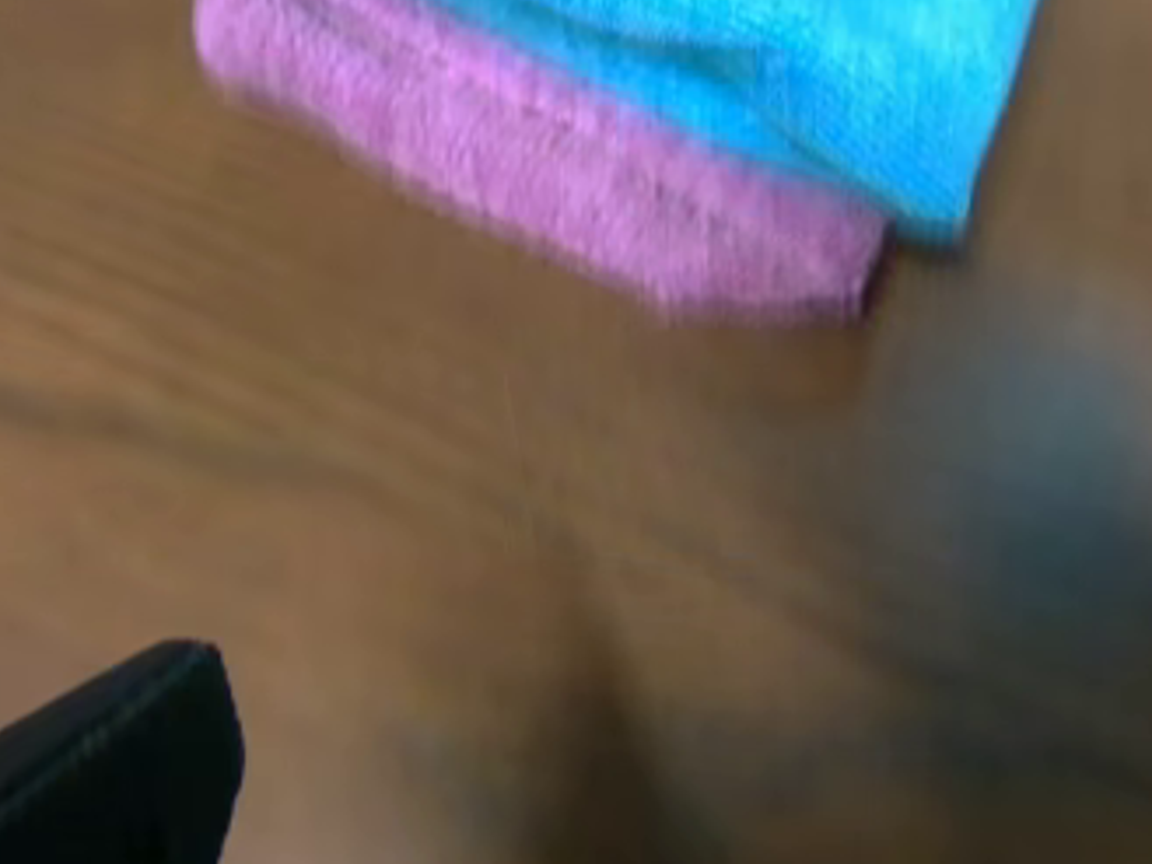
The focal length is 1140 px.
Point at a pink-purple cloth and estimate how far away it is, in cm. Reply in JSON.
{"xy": [733, 239], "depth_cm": 21.5}
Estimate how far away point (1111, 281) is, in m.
0.240
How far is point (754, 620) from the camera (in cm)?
19.5
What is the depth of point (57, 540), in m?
0.193
